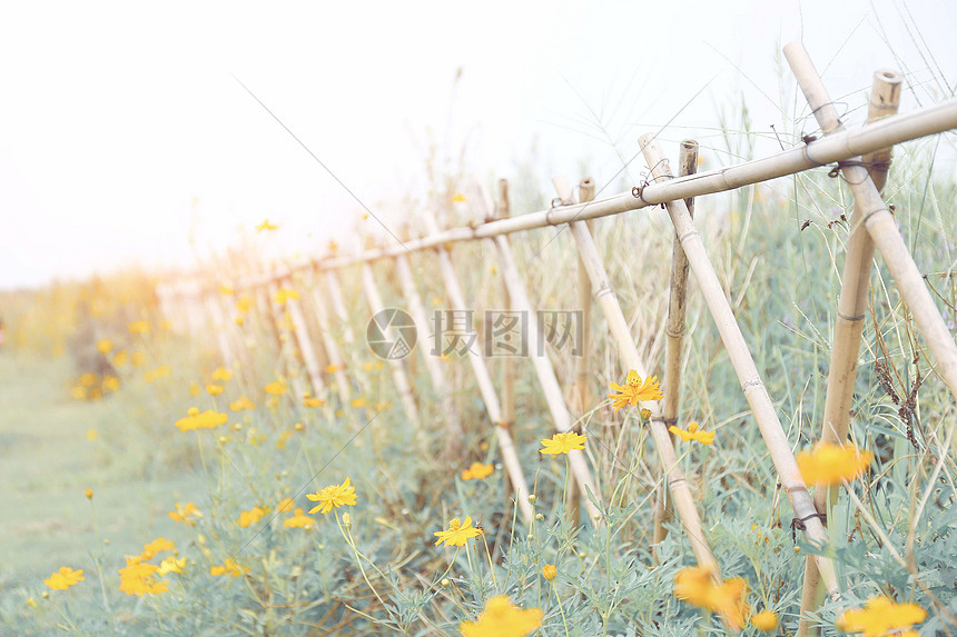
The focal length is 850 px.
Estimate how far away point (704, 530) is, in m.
1.508
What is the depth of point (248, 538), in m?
1.881
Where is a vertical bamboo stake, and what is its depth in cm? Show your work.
Position in the image: (746, 367)
Opposite edges: (645, 137), (839, 597)
Apparent size = sqrt((839 - 645)^2 + (597 - 137)^2) = 499 px
True size: about 82.1 cm
Depth = focal length * true size / apparent size = 850 * 82.1 / 499 = 139.8 cm
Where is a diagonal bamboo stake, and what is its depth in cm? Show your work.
Position in the image: (851, 325)
Opposite edges: (802, 636), (887, 71)
Apparent size = sqrt((887 - 802)^2 + (636 - 71)^2) = 571 px
True size: about 79.9 cm
Depth = focal length * true size / apparent size = 850 * 79.9 / 571 = 118.9 cm
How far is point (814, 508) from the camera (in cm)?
124.8
